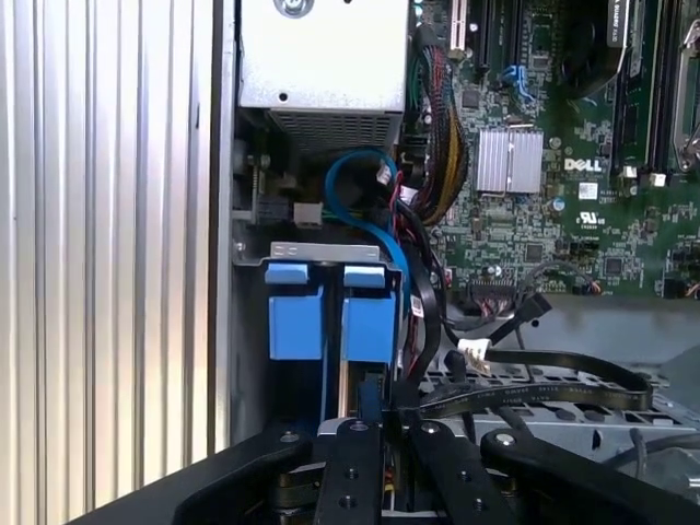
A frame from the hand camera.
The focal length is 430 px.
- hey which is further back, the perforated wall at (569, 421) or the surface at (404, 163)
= surface at (404, 163)
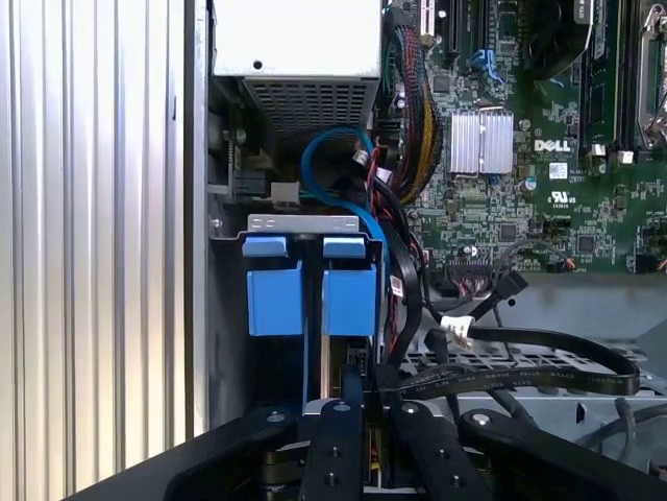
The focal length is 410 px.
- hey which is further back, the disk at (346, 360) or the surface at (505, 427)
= disk at (346, 360)
